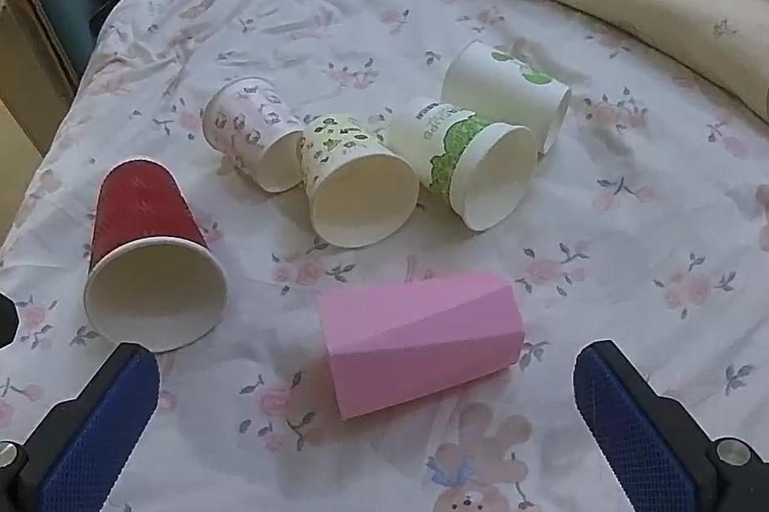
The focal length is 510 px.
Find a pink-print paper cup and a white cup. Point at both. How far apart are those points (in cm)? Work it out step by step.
Pink-print paper cup: pixel (251, 125), depth ≈ 34.1 cm
White cup: pixel (475, 162), depth ≈ 28.1 cm
Offset across the image ≈ 14.4 cm
Depth offset = 34.1 - 28.1 = 6.0 cm
Straight-line distance = √(offset across the image² + depth offset²) = √(14.4² + 6.0²) = 15.6 cm
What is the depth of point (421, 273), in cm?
30.7
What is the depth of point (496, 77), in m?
0.33
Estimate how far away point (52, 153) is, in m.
0.42
